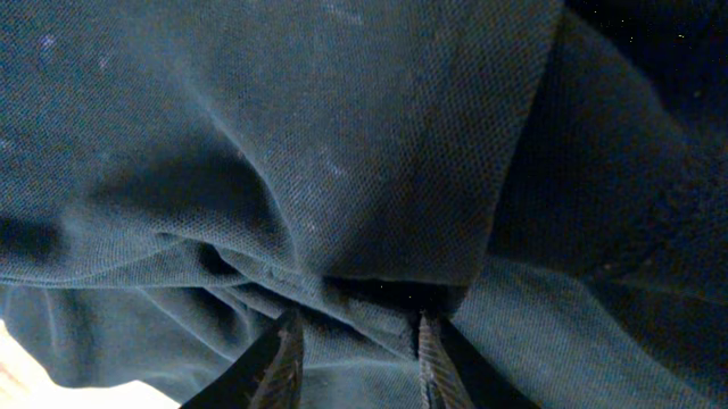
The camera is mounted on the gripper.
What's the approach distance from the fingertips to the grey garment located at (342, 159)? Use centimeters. Approximately 0.5 centimeters.
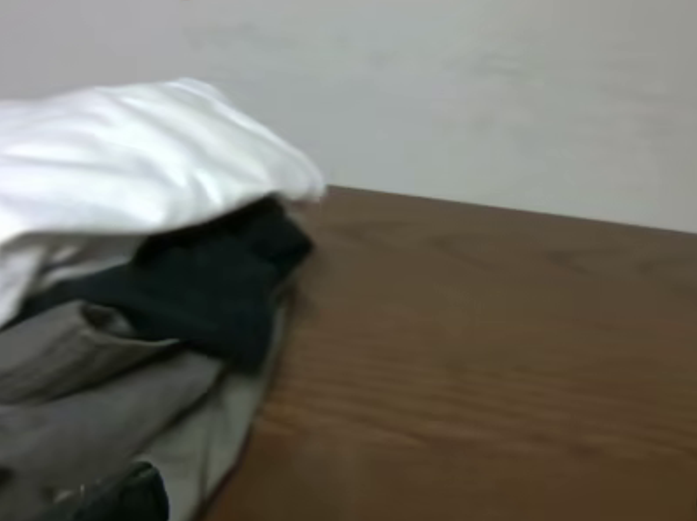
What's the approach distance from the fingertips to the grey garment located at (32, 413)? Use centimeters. Approximately 10.2 centimeters.
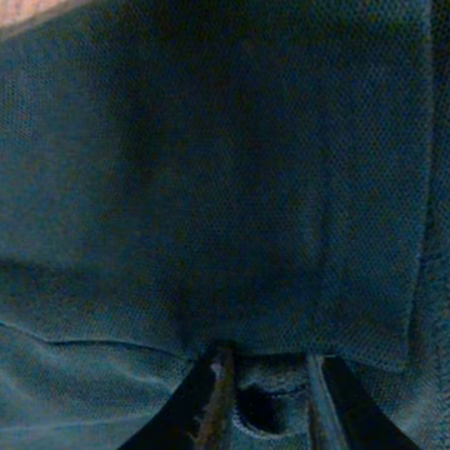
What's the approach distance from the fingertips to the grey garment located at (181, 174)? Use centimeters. Approximately 1.6 centimeters.
